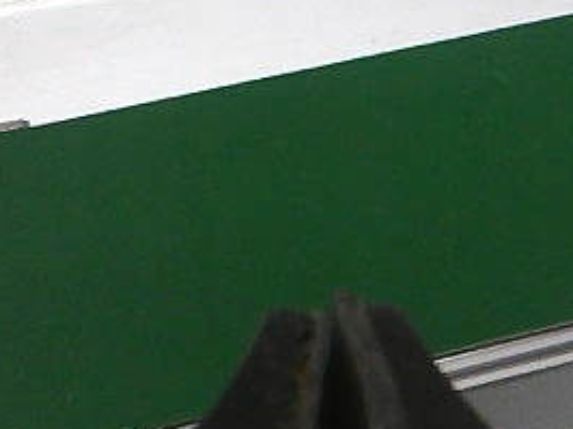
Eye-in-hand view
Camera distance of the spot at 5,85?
about 549 millimetres
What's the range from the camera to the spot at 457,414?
about 93 millimetres
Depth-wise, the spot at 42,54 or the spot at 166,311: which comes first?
the spot at 166,311
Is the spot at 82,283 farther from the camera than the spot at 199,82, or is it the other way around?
the spot at 199,82
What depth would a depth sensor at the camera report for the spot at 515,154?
about 401 millimetres
